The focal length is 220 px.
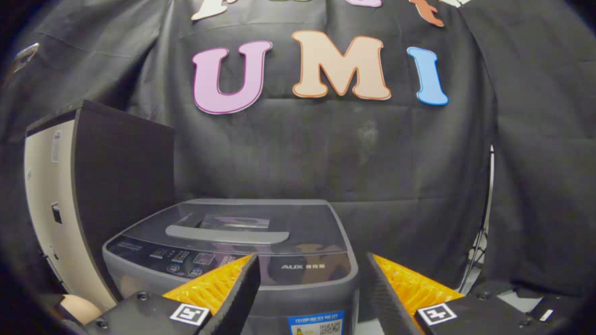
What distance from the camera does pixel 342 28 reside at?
66.2 centimetres

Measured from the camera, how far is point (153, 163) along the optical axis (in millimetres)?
405

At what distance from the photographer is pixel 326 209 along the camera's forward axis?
449 millimetres

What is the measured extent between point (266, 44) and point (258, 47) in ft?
0.098

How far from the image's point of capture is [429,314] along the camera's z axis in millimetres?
55

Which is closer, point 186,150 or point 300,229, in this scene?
point 300,229

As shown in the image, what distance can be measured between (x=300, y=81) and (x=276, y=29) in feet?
0.912

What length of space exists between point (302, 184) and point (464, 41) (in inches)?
44.42

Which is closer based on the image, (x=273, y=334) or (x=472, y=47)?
(x=273, y=334)

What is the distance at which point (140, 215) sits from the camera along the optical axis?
0.341m

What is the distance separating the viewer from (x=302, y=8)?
66.5 centimetres

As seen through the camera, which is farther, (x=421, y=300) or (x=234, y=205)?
(x=234, y=205)

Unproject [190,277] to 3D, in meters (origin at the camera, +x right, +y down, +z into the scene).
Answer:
(-0.119, 0.133, 0.191)

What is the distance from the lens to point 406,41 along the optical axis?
2.218 feet

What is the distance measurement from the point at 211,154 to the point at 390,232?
2.199ft

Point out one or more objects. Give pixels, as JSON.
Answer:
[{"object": "grey top-loading washing machine", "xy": [259, 270]}, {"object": "tall dark cabinet", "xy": [110, 182]}]

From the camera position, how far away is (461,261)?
2.382 ft

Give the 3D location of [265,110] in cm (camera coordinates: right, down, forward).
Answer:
(-10.5, -20.7, 67.6)
